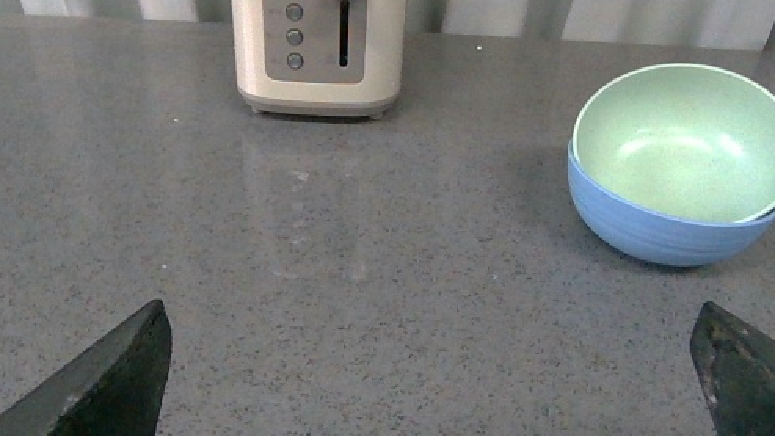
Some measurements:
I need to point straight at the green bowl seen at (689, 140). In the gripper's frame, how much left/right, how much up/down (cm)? 22.4 centimeters to the right; 12.2 centimeters down
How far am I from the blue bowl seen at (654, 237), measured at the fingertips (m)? ~0.311 meters
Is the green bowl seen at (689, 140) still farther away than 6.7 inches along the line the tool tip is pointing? yes
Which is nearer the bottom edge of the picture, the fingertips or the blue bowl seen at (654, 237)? the fingertips
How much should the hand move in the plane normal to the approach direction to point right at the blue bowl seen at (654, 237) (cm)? 16.2 centimeters to the right; 13.7 centimeters down
